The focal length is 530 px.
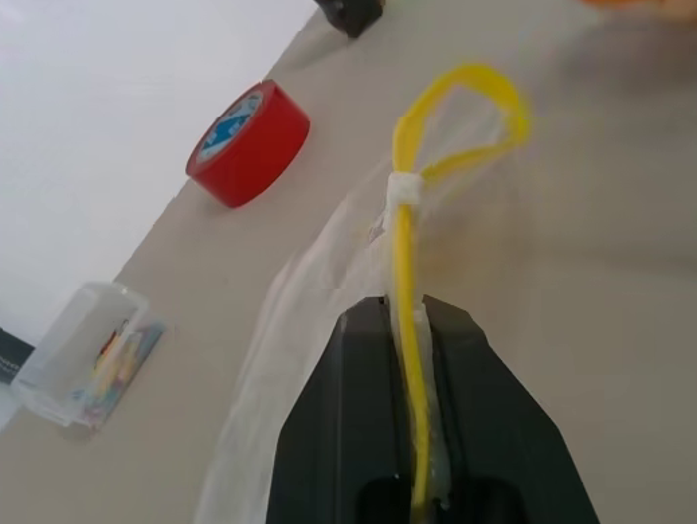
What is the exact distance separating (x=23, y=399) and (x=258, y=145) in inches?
10.23

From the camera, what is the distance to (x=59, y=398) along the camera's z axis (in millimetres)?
389

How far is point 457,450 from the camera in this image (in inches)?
2.38

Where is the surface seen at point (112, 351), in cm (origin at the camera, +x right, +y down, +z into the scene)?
(-16.5, 6.3, 36.8)

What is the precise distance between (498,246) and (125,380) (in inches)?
11.24

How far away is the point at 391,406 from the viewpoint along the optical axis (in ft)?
0.213

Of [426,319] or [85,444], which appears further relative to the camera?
[85,444]

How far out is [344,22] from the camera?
0.499 meters

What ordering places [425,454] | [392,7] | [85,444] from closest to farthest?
[425,454] → [85,444] → [392,7]

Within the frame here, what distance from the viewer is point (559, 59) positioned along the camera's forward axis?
255 mm

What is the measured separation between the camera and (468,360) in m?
0.071

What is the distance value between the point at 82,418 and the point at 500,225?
30.4cm

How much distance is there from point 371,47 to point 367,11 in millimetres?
52

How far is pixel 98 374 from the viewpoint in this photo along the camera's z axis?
1.196 ft

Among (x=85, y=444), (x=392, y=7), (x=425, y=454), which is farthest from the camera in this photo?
(x=392, y=7)

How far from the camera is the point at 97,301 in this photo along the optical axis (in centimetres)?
43.1

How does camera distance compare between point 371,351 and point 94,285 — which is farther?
point 94,285

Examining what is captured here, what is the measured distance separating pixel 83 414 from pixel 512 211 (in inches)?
12.15

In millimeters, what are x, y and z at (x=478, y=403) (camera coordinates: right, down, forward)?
(16, 18, 65)

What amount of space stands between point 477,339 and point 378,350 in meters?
0.014

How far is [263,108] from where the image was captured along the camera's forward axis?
0.423 m

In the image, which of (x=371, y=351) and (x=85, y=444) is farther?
(x=85, y=444)

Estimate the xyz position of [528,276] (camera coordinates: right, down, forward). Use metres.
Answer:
(0.064, 0.005, 0.188)
